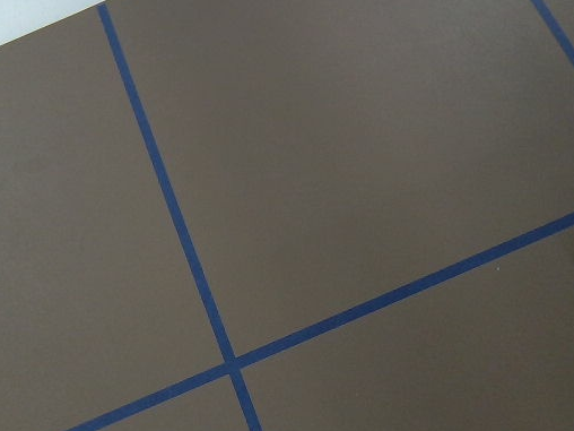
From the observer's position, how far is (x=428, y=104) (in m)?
0.502

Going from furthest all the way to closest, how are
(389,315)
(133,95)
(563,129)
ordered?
(133,95) > (563,129) > (389,315)

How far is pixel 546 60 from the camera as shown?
0.505 metres

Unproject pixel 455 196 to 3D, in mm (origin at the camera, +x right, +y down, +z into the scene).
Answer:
(151, -17, 479)

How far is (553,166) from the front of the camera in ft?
1.574

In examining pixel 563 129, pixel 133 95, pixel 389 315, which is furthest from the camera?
pixel 133 95

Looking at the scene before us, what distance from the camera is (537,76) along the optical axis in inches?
19.75

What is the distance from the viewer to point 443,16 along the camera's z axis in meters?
0.523

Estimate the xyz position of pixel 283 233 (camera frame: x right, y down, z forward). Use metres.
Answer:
(-0.004, 0.017, 0.480)

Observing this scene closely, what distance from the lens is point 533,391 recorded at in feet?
1.430

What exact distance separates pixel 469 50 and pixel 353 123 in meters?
0.134

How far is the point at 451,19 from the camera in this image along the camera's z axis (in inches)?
20.54

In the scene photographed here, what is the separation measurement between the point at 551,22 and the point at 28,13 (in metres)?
0.623

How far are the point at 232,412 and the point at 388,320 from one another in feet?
0.506

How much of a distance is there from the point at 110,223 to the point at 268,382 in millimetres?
208

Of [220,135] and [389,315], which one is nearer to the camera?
[389,315]

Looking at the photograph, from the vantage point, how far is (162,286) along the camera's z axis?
0.476 meters

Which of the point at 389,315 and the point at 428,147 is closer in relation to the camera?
the point at 389,315

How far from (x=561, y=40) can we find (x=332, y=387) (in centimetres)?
38.8

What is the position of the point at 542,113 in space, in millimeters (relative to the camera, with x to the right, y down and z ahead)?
(235, -94, 492)

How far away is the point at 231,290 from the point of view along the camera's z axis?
1.546 feet

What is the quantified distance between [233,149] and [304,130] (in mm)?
71

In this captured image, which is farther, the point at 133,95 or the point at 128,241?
the point at 133,95
